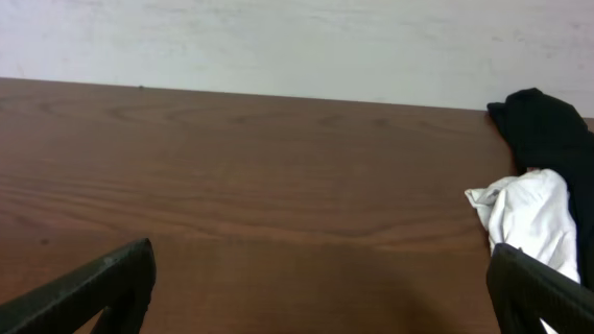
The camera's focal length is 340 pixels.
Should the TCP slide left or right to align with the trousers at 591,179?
Right.
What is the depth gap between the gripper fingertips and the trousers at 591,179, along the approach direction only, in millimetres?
234 mm.
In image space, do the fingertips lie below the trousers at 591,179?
Yes.
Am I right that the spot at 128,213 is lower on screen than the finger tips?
No.
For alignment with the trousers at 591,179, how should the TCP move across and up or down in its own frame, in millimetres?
280 mm to the right, 107 mm down.
